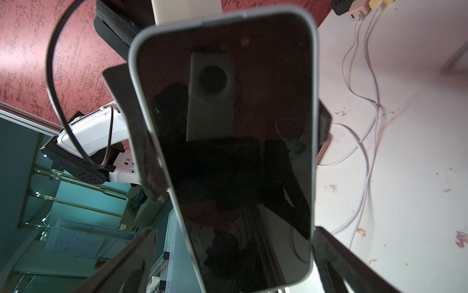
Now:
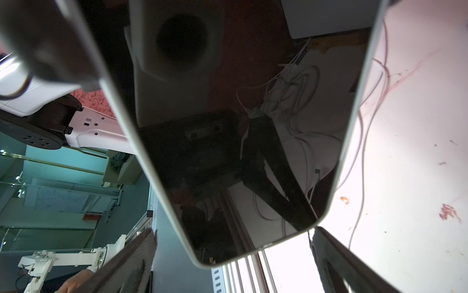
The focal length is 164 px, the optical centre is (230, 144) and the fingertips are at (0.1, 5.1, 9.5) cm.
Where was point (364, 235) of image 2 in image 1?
[386, 268]
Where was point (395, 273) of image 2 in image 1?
out of view
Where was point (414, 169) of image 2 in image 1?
[423, 198]
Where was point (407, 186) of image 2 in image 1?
[419, 215]
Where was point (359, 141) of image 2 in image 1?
[366, 173]
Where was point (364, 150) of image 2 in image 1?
[370, 181]
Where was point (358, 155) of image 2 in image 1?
[367, 186]
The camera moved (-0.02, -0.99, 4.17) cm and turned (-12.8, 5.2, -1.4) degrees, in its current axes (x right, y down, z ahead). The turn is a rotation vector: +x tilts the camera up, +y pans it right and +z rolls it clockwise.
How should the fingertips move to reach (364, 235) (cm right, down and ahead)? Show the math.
Match in image 1: (386, 268)
Lens distortion: small
Without the rotation = (386, 268) rotated by (12.8, -5.2, 1.4) degrees = (342, 215)
Parallax in x = 342 - 364 = -22 px
Pixels from centre = 342 - 230 = 112 px
Depth = (focal length * move right - pixels from centre * move ahead) / parallax = (164 * (-0.02) - 112 * 4.17) / (-22) = (-3.28 - 467.04) / (-22) = -470.32 / (-22) = 21.4 cm
Right of the camera: about 17.5 cm
Down from the camera: about 11.1 cm
From the fingertips = (right, down, depth) - fingertips = (17.5, 11.1, 21.4) - (0.1, 5.1, 9.5) = (17.4, 6.0, 11.9) cm
Is that point where the fingertips would close? no
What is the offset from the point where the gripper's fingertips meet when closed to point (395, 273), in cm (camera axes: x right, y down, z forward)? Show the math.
Match in image 1: out of view, so can't triangulate
Estimated depth: about 18.6 cm
Right of the camera: about 18.8 cm
Down from the camera: about 13.7 cm
From the fingertips = (right, down, depth) - fingertips = (18.8, 13.7, 18.6) - (0.1, 5.1, 9.5) = (18.7, 8.6, 9.1) cm
Is that point where the fingertips would close? no
